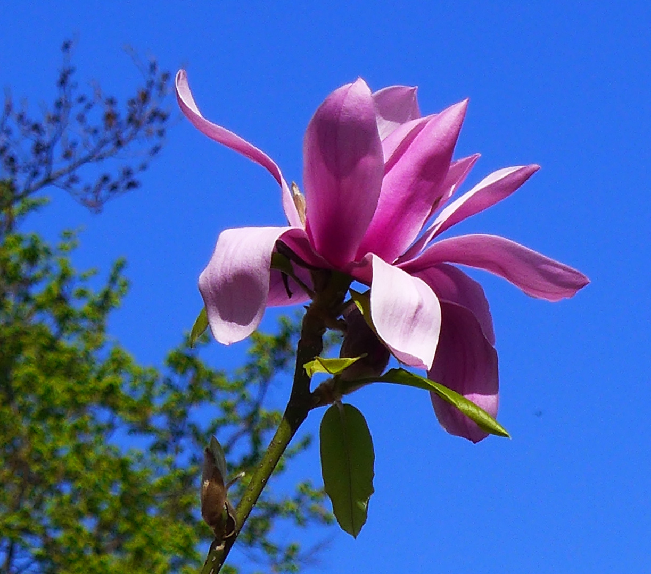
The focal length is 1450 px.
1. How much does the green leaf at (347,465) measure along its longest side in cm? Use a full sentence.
End to end, the green leaf at (347,465) spans about 6.8 cm.
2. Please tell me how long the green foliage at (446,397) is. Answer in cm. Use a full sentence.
Measured end to end, the green foliage at (446,397) is approximately 6.6 cm.
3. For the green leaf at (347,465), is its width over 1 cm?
yes
